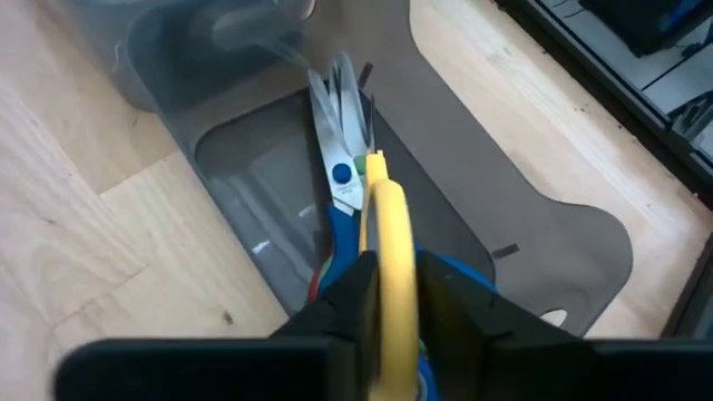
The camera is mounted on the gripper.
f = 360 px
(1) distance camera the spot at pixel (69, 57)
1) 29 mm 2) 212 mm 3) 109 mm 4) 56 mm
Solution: 2
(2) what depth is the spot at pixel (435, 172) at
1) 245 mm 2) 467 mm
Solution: 1
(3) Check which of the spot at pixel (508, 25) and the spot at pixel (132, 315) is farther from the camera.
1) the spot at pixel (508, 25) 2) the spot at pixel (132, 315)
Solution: 1
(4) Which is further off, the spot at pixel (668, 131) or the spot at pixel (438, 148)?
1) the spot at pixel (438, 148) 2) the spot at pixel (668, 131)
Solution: 2
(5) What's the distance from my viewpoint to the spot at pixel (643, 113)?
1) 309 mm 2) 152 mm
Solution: 1
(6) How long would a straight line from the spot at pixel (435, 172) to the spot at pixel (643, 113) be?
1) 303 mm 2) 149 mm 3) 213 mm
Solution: 3
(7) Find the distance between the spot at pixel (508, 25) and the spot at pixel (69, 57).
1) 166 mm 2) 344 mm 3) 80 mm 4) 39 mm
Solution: 2
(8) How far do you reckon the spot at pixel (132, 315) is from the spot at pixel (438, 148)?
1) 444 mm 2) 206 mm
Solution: 2
